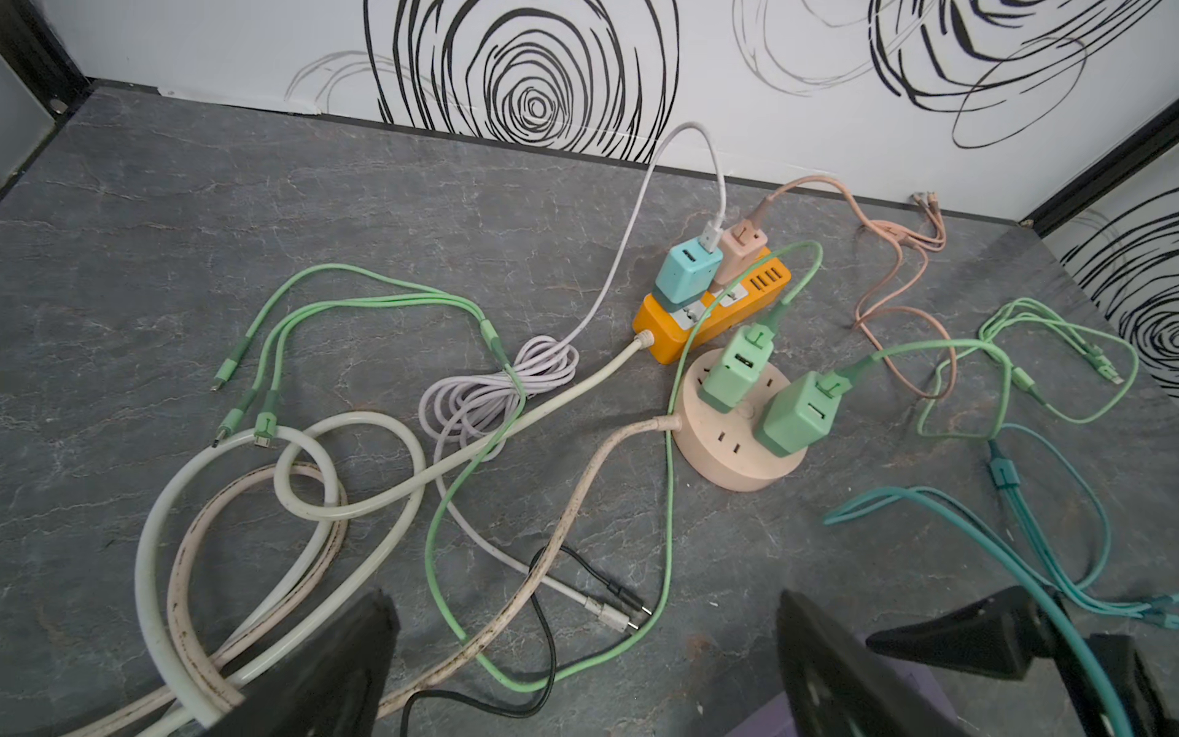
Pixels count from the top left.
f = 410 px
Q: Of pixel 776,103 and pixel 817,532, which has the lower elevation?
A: pixel 817,532
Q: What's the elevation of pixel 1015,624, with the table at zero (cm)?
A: 10.3 centimeters
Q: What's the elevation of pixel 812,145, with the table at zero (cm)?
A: 3.2 centimeters
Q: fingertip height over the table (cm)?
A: 17.0 centimeters
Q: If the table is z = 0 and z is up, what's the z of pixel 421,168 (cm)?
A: 0.0 centimeters
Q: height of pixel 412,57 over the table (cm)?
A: 4.0 centimeters
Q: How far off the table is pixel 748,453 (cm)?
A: 2.9 centimeters
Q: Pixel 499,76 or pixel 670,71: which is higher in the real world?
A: pixel 670,71
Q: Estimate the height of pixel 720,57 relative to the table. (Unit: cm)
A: 9.3 centimeters
